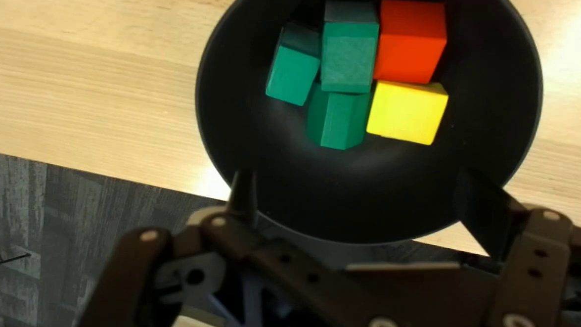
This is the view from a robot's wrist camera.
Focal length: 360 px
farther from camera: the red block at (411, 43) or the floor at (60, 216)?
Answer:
the floor
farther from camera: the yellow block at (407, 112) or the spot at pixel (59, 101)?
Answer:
the spot at pixel (59, 101)
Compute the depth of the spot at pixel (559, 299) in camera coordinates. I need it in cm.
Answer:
approximately 7.3 cm
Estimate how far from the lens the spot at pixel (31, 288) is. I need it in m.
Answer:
approximately 2.015 m
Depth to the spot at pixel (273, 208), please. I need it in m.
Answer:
approximately 0.227 m
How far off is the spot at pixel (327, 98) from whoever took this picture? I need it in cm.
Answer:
approximately 21.0 cm
